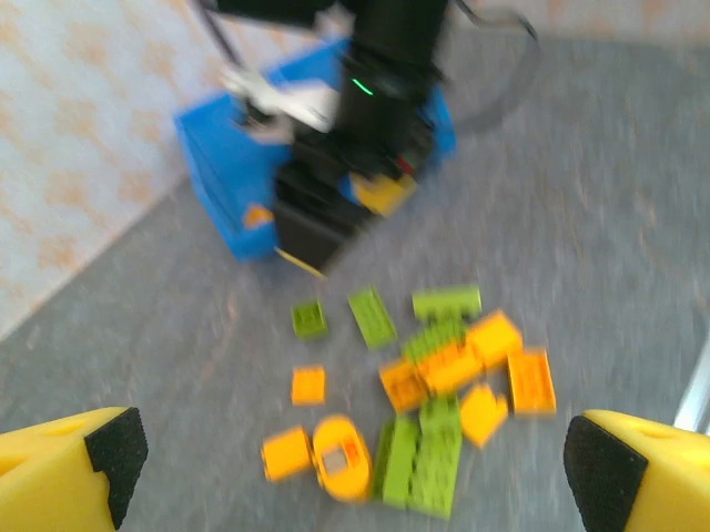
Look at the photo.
Operator: How far does the legos @ [427, 388] sit to either side of the jaws?
Robot: right by 2.5 inches
Operator: If the hand keeps moving straight where it points, how far until the fingertips are level with the legos @ [427, 388]?
Robot: about 8.9 inches
